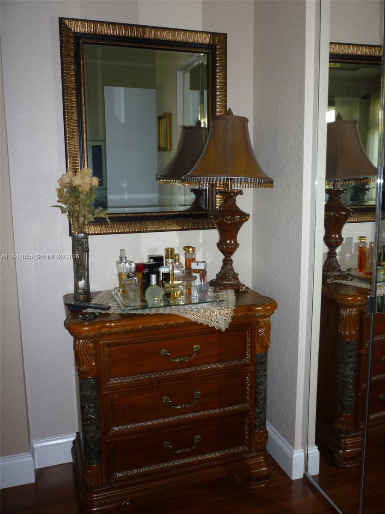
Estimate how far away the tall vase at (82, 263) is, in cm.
169.1
